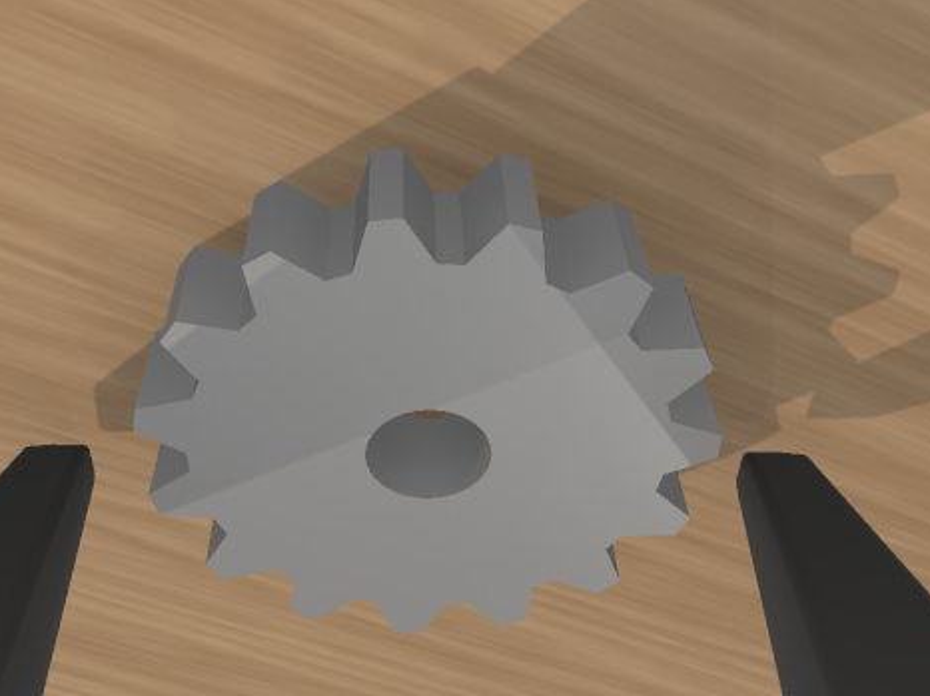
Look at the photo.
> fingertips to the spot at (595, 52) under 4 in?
yes
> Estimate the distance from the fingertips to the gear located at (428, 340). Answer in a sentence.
Right now, the gear located at (428, 340) is 2.6 cm from the gripper tips.
